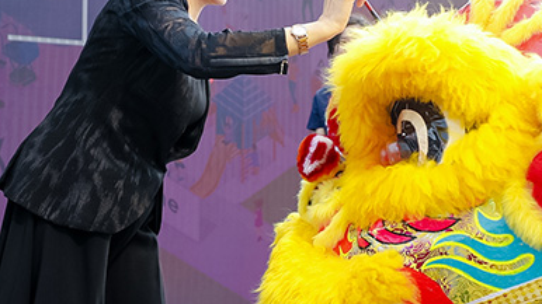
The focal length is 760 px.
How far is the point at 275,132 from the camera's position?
418 cm

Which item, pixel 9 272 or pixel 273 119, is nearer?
pixel 9 272

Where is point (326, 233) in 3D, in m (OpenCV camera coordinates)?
(0.07, 0.11, 1.01)

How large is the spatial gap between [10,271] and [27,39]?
2646 mm

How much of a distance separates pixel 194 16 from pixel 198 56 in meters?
0.27

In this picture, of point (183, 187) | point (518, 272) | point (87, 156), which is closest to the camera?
point (518, 272)

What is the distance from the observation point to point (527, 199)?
881 mm

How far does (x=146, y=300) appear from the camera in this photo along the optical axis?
115 cm

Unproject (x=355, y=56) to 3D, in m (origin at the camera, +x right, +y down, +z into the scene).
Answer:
(0.11, -0.12, 0.98)

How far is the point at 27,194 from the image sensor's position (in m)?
1.03

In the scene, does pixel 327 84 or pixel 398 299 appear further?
pixel 327 84

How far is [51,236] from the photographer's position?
40.6 inches

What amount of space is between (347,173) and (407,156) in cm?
9

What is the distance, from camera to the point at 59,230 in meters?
1.04

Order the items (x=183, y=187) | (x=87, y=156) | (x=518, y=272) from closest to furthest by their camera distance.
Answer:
(x=518, y=272)
(x=87, y=156)
(x=183, y=187)

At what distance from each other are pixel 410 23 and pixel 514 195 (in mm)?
247

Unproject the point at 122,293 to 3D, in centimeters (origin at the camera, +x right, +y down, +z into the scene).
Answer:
(-22, 21, 114)

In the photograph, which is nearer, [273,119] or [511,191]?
[511,191]

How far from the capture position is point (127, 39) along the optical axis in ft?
3.50

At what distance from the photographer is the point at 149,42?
98 cm

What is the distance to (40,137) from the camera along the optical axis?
1.06 metres

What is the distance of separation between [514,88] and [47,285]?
0.65 m

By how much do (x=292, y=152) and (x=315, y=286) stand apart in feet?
11.0
